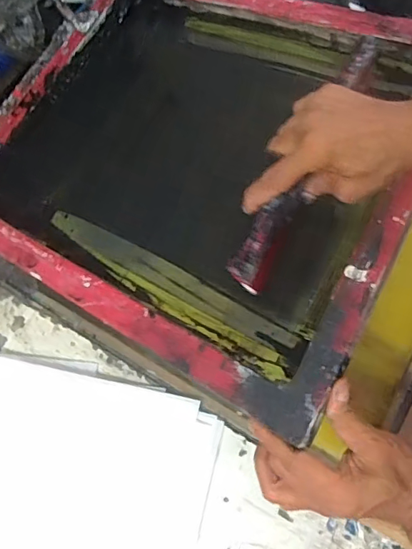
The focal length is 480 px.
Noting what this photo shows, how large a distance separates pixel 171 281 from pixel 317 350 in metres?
0.173

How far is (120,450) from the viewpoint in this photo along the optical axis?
1.864 ft

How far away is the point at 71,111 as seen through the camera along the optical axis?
23.55 inches

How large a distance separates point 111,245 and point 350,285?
0.267m

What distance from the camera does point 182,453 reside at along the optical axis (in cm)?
55.3

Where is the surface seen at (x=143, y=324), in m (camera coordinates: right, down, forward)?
(-0.054, 0.042, 0.463)

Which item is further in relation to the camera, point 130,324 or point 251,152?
point 251,152

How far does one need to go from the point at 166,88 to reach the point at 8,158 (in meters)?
0.210

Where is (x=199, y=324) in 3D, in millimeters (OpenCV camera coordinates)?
(-4, 44, 475)

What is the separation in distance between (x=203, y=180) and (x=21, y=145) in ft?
0.794

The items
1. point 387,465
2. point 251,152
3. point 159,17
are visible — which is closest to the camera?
point 387,465

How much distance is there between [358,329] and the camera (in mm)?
385

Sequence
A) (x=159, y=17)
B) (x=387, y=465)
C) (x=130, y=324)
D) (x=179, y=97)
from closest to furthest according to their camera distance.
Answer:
(x=387, y=465), (x=130, y=324), (x=179, y=97), (x=159, y=17)

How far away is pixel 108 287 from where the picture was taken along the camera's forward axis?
491mm

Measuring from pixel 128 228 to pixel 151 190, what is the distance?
48 mm

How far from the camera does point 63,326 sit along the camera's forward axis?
0.605 meters

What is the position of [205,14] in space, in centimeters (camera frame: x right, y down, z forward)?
(-0.3, -33.4, 58.5)

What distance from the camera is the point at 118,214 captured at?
1.826 feet

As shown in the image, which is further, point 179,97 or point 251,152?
point 179,97

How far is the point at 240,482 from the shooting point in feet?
1.749

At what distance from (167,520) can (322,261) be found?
0.310m

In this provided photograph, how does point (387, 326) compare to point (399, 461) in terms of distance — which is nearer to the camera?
point (399, 461)

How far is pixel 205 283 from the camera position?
48.7 cm
